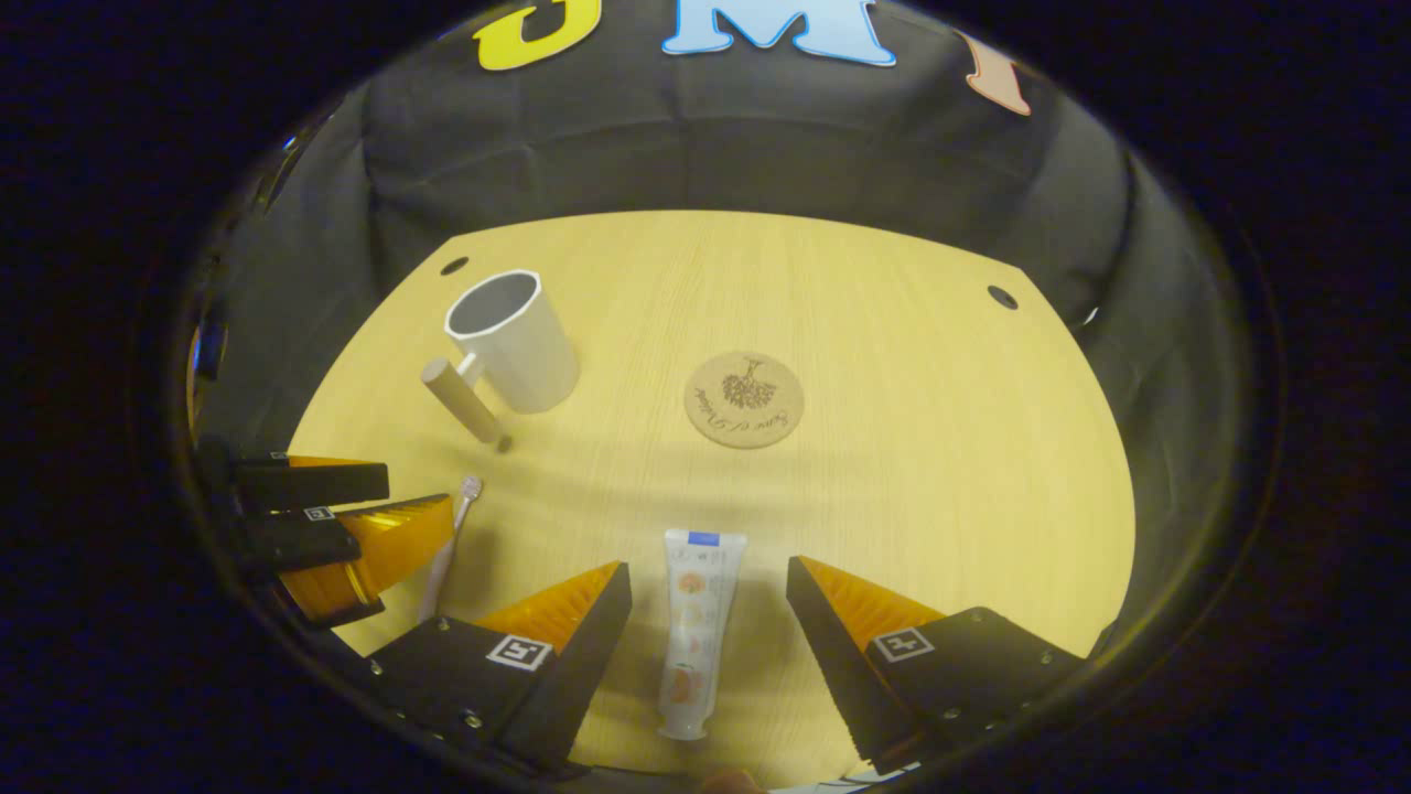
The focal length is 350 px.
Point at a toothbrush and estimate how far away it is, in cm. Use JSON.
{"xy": [472, 483], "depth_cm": 22.5}
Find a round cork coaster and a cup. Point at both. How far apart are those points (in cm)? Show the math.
Round cork coaster: at (742, 387), depth ~ 28.6 cm
Cup: at (531, 371), depth ~ 23.1 cm
Difference in the image plane ~ 15.5 cm
Depth difference = 28.6 - 23.1 = 5.5 cm
Straight-line distance = sqrt(difference in the image plane**2 + depth difference**2) = sqrt(15.5**2 + 5.5**2) = 16.4 cm
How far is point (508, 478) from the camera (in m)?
0.239
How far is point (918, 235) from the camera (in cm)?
47.2
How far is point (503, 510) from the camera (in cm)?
22.3
